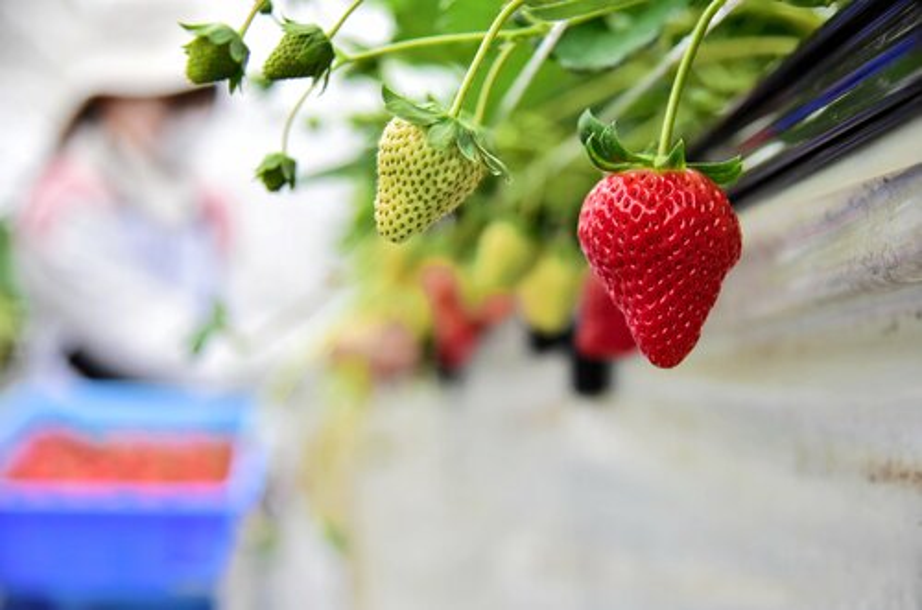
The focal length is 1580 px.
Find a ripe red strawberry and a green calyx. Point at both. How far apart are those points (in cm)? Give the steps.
Ripe red strawberry: at (659, 240), depth ≈ 36.1 cm
Green calyx: at (629, 161), depth ≈ 36.3 cm
Difference across the image ≈ 1.9 cm
Depth difference = 36.3 - 36.1 = 0.2 cm
Total distance = √(difference across the image² + depth difference²) = √(1.9² + 0.2²) = 1.9 cm
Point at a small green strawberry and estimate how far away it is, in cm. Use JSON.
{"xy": [425, 168], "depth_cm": 35.3}
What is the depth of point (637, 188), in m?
0.36
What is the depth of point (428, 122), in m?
0.35
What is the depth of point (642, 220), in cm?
35.7
